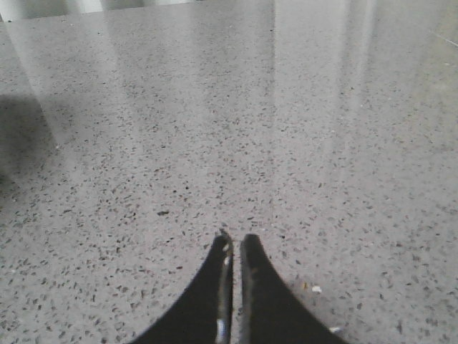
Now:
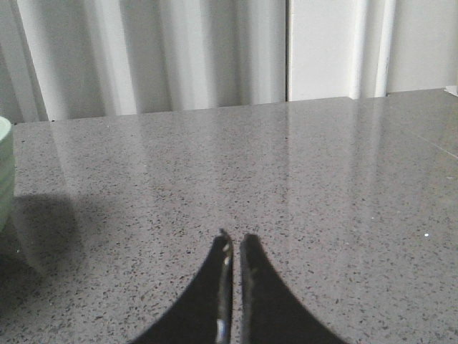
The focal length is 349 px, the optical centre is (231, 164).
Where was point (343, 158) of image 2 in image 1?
[332, 48]
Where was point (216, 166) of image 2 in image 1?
[193, 62]
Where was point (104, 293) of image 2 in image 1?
[73, 188]
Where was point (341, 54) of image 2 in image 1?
out of view
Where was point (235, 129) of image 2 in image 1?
[215, 23]
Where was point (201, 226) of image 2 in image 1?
[177, 121]
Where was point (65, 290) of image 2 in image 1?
[30, 187]
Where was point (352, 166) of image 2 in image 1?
[342, 56]
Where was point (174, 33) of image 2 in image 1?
out of view
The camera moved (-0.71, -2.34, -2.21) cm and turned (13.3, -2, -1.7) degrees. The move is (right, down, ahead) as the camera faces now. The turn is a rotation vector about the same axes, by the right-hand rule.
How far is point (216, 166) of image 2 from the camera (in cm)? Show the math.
Match in image 1: (193, 62)
Lens distortion: small
Corrected for the turn = (193, 62) rotated by (-13.3, 2, 1.7) degrees = (208, 145)
Disparity in y = 145 − 166 = -21 px
Pixels from centre = 145 − 164 = -19 px
Depth = (focal length × move down − pixels from centre × move ahead) / disparity = (349 × (-2.34) − (-19) × (-2.21)) / (-21) = (-816.66 − 41.99) / (-21) = -858.65 / (-21) = 40.9 cm
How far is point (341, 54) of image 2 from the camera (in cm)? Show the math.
Match in image 1: out of view, so can't triangulate
Depth ≈ 63.4 cm
